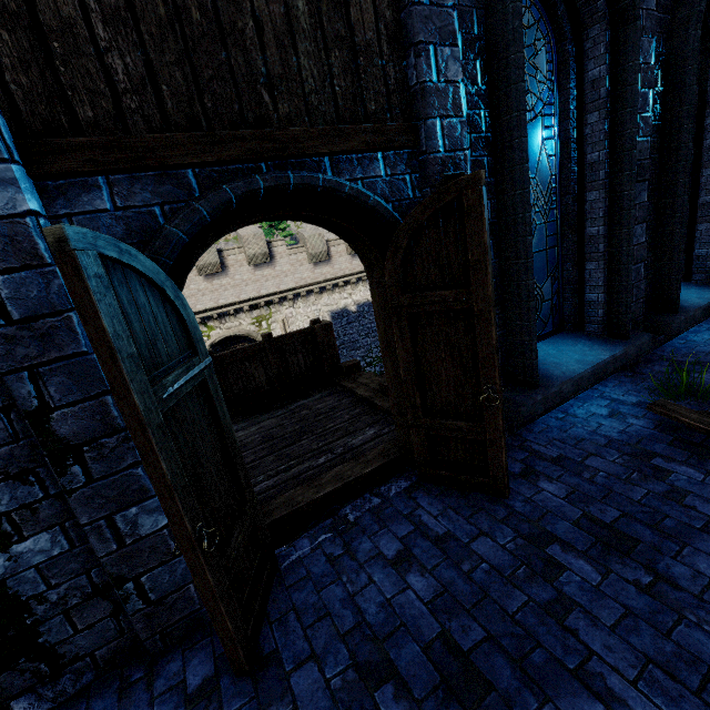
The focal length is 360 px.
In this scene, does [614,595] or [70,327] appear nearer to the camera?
[70,327]

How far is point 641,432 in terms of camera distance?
363 centimetres

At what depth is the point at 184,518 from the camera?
1830 millimetres

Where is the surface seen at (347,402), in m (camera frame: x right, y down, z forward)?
(-0.12, 0.76, 5.72)

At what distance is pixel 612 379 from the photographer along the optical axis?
475 cm

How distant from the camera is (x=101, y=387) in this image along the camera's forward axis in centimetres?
202

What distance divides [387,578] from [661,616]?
5.41 ft

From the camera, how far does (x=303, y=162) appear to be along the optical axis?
2.51 m

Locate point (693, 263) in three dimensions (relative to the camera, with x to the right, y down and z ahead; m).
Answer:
(5.53, -1.49, 5.79)

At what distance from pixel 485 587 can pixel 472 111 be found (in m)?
3.69

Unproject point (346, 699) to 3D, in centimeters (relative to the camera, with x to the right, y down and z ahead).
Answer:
(-5, 192, 198)

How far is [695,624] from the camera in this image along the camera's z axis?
1998mm

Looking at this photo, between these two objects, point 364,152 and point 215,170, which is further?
point 364,152

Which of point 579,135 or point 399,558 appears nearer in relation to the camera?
point 399,558

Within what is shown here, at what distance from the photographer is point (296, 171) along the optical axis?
94.6 inches

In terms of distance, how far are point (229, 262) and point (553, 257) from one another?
20396 mm

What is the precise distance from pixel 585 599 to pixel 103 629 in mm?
3094

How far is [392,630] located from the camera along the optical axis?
7.48 ft

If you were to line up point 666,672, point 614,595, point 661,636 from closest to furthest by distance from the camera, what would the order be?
point 666,672
point 661,636
point 614,595

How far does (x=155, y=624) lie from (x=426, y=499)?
2265 millimetres

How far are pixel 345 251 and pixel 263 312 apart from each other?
285 inches

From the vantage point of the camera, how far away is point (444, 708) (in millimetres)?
1863

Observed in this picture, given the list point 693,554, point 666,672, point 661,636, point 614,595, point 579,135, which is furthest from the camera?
point 579,135
